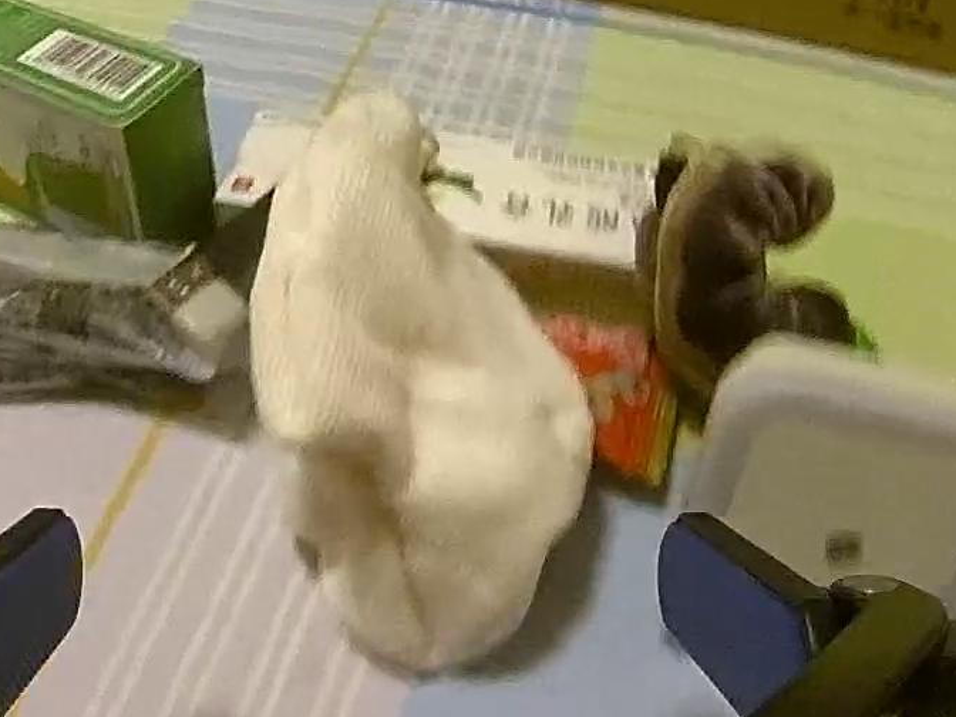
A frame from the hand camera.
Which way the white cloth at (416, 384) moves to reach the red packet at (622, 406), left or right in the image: right.
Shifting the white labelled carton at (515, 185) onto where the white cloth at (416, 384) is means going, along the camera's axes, 1.1 in left, 1.7 in down and 3.3 in back.
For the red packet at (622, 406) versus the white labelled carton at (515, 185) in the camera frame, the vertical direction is down.
